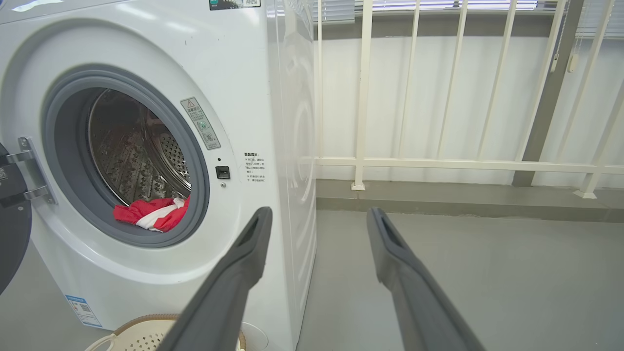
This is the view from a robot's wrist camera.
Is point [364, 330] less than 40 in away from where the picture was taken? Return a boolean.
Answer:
True
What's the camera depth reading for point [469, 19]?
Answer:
41 in
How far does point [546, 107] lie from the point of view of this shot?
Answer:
42 in
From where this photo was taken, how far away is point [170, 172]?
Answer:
33 in
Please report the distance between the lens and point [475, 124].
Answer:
47 in
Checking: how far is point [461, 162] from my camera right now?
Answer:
47 in
